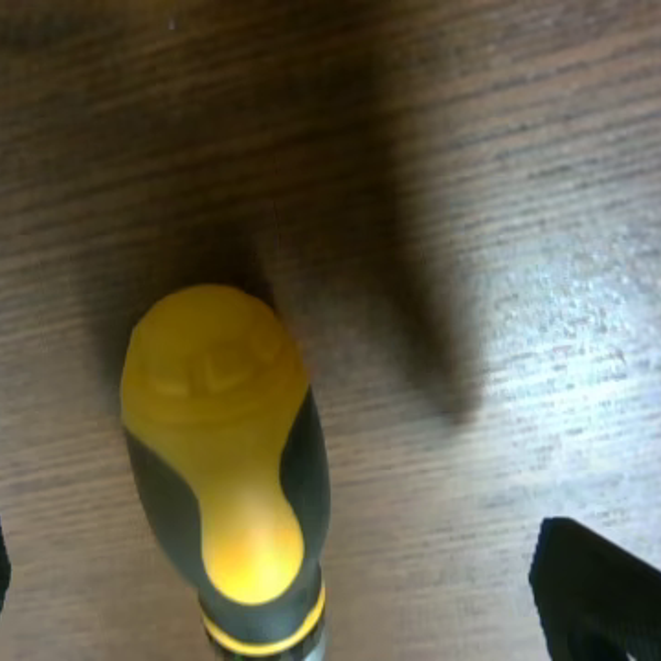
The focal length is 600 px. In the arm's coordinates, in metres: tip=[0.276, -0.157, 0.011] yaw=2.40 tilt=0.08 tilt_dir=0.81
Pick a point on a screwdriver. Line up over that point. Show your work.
Screwdriver: at (215, 423)
Going straight down, the gripper lands at: (266, 547)
Error right in the picture ≈ -0.007 m
Error up in the picture ≈ 0.028 m
Picture right, in the arm's axes = (cos(yaw), sin(yaw)) = (cos(2.40), sin(2.40)) = (-0.737, 0.675)
Picture up, in the arm's axes = (-sin(yaw), cos(yaw)) = (-0.675, -0.737)
Move = error right * picture right + error up * picture up = -0.007 * (-0.737, 0.675) + 0.028 * (-0.675, -0.737) = (-0.014, -0.025) m
Goal = tip + move = (0.276, -0.157) + (-0.014, -0.025) = (0.262, -0.182) m
Distance to move = sqrt((-0.014)^2 + (-0.025)^2) = 0.029 m
Lined up before moving (within 0.02 m)? 0.029 >= 0.02, so no
